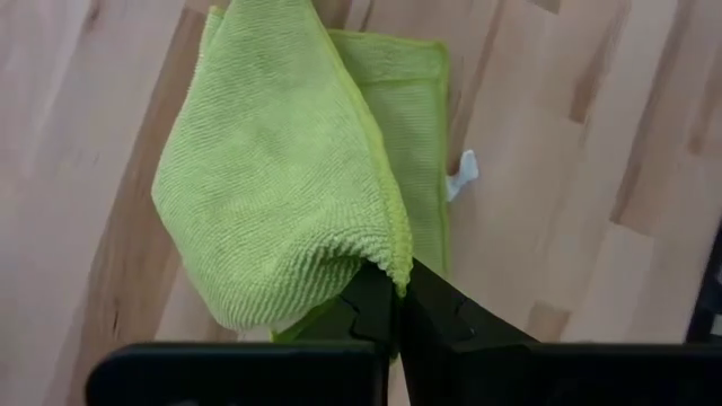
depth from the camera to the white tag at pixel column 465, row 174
I'd say 9.4 in.

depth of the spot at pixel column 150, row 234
I'd say 8.1 in.

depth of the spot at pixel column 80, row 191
I'd say 7.8 in.

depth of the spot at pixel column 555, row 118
I'd say 9.8 in.

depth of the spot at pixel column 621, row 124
I'd say 10.2 in.

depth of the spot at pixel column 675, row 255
I'd say 10.7 in.

